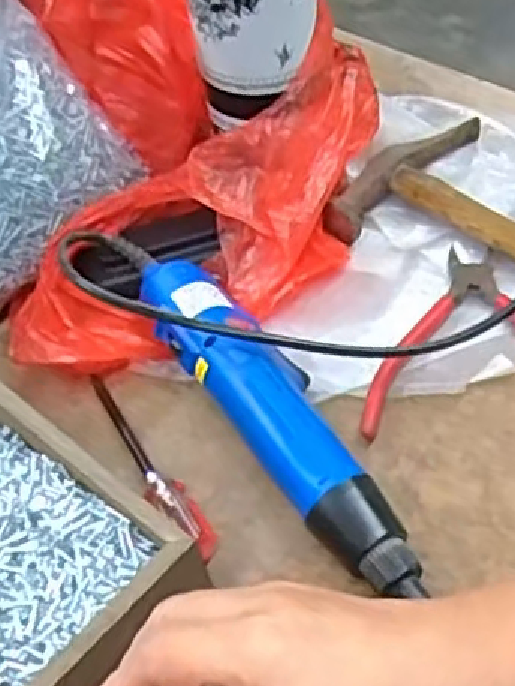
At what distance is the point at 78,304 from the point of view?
52.1cm

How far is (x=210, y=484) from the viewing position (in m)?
0.462

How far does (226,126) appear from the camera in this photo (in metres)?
0.536

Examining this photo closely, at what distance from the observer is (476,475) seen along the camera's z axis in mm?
448

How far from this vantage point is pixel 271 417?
0.442 metres

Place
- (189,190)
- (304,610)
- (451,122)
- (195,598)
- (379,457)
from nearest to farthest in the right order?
1. (304,610)
2. (195,598)
3. (379,457)
4. (189,190)
5. (451,122)

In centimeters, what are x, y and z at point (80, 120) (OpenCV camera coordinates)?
(-10.5, -13.3, 54.1)

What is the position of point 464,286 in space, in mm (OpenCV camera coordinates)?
(122, -33, 518)

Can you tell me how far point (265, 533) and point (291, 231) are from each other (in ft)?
0.577

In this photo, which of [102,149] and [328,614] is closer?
[328,614]

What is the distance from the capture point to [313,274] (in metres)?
0.536

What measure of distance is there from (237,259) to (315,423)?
13.2 cm

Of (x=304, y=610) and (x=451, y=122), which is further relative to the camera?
(x=451, y=122)

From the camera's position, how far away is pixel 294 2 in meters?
0.466

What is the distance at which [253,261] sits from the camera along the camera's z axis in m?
0.529

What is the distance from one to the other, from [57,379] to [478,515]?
24.5 centimetres

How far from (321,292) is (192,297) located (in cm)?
8.3

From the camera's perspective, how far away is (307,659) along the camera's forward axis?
0.254 m

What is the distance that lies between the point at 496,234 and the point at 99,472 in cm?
28.6

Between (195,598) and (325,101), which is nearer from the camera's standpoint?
(195,598)

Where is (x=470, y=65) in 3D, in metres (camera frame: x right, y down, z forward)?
(0.509, -0.661, 2.098)

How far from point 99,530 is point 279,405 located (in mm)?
112

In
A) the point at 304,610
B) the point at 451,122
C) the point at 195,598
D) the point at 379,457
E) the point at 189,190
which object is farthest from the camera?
the point at 451,122
